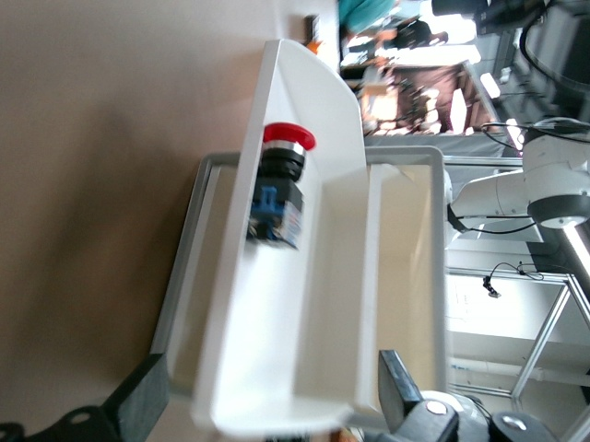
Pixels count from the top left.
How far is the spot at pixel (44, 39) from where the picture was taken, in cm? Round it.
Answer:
Roughly 25 centimetres
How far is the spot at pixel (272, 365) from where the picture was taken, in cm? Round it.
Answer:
Roughly 31 centimetres
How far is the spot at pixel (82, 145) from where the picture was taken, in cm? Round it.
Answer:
Roughly 28 centimetres
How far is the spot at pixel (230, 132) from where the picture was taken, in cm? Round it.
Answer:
Roughly 53 centimetres
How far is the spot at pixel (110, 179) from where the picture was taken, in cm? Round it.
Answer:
Roughly 31 centimetres
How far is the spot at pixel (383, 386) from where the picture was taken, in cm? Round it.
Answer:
Roughly 14 centimetres
